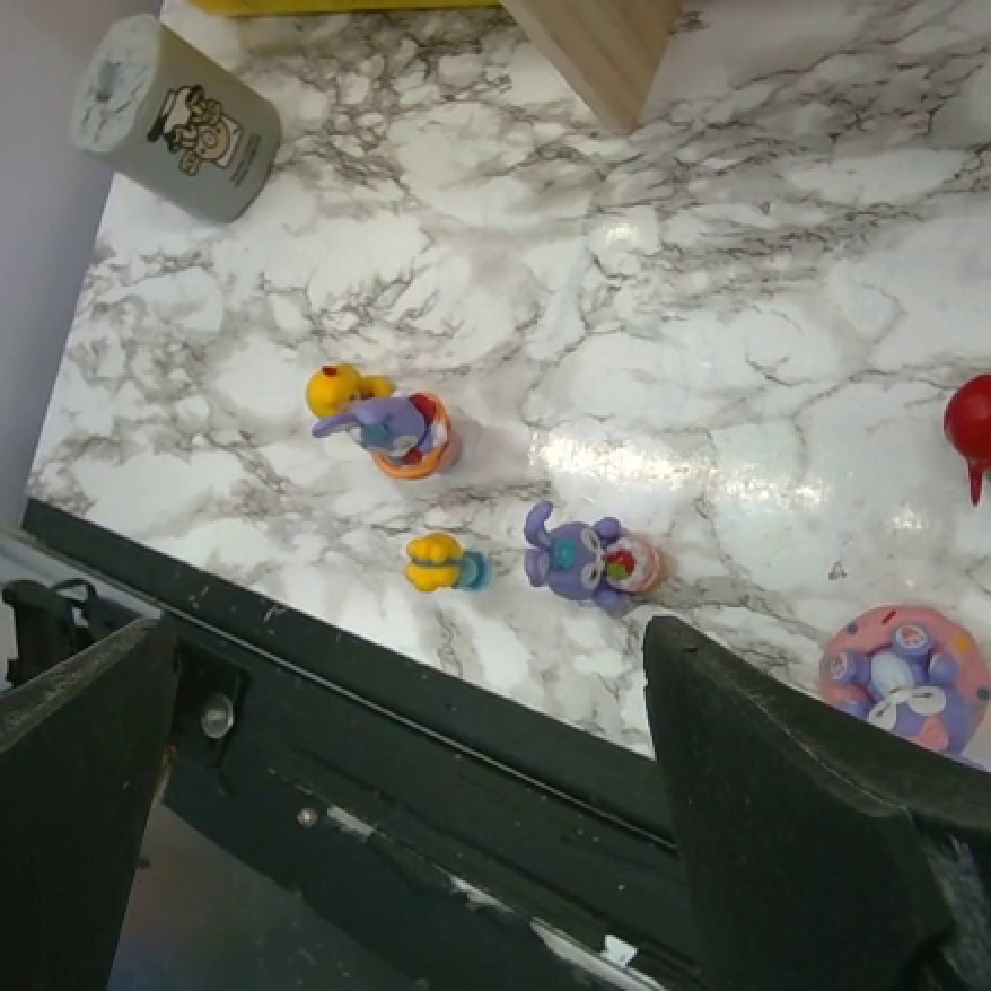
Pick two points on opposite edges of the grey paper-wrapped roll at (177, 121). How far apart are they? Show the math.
Physical size: about 9.9 cm
Endpoints: (140, 184), (213, 62)
Size in pixels = sqrt((213 - 140)^2 + (184 - 62)^2) = 142 px
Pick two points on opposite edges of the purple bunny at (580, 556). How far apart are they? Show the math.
Physical size: about 3.6 cm
Endpoints: (570, 599), (589, 525)
Size in pixels = sqrt((589 - 570)^2 + (599 - 525)^2) = 76 px
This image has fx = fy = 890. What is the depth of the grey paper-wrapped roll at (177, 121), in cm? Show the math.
Depth = focal length * physical size / size in pixels = 890 * 9.9 / 142 = 62.0 cm
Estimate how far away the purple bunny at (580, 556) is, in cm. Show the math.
Depth = focal length * physical size / size in pixels = 890 * 3.6 / 76 = 42.2 cm
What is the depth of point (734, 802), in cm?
10.3
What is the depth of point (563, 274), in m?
0.498
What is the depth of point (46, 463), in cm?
79.4
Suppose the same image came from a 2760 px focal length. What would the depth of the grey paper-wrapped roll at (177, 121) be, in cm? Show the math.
Depth = focal length * physical size / size in pixels = 2760 * 9.9 / 142 = 192.4 cm
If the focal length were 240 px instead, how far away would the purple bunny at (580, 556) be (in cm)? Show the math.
Depth = focal length * physical size / size in pixels = 240 * 3.6 / 76 = 11.4 cm
